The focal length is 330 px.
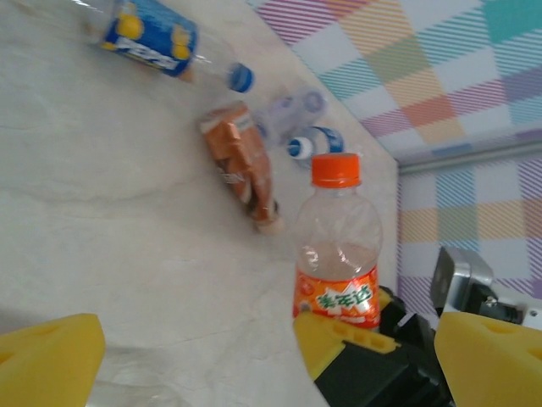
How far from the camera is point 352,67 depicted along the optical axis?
0.592 metres

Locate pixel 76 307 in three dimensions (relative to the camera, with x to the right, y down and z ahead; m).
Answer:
(-0.151, 0.082, 0.262)

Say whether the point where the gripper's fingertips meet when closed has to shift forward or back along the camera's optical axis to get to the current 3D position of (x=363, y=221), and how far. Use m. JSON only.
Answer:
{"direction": "forward", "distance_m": 0.116}

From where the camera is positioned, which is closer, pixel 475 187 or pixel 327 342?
pixel 327 342

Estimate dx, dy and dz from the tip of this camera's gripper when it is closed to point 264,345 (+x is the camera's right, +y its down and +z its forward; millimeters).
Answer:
(-3, 143, 327)

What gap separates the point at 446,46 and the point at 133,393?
62.9cm

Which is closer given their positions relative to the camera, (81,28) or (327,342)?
(327,342)

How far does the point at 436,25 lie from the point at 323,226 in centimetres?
45.5

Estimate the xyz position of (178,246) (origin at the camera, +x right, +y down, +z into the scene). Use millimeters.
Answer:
(-90, 43, 340)

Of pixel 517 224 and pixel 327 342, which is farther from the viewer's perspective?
pixel 517 224

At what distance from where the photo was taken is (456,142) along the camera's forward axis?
0.786 m

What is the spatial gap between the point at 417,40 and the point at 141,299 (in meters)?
0.541

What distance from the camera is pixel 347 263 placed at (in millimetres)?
206

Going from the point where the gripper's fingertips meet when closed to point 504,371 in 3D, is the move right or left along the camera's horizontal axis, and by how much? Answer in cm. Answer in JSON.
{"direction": "right", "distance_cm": 4.9}

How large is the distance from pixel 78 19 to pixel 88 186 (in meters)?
0.148

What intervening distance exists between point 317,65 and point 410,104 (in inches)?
8.71

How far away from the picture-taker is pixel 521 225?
0.718 metres

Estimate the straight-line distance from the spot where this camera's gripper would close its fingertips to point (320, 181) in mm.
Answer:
129

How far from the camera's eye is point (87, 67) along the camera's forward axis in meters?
0.290

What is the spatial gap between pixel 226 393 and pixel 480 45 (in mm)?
617

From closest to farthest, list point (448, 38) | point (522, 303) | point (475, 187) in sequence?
point (522, 303)
point (448, 38)
point (475, 187)

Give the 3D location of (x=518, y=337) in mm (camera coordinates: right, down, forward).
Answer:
(56, 29, 73)

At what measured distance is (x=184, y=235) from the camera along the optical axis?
0.347m

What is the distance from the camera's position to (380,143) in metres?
0.828

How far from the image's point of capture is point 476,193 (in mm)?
795

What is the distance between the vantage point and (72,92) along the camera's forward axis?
278 mm

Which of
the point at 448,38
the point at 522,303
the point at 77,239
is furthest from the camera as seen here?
the point at 448,38
